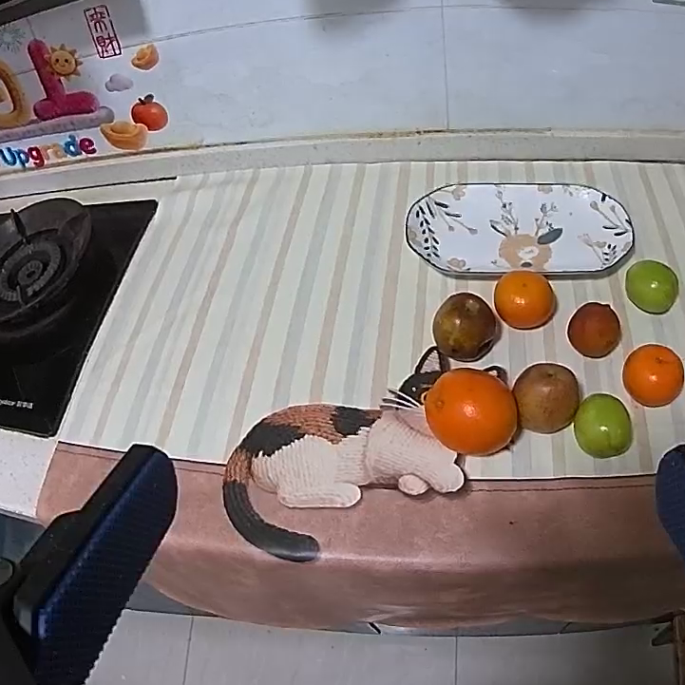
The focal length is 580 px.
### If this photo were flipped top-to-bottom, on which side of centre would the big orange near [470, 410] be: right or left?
right

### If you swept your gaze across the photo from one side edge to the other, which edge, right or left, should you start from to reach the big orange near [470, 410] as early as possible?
right

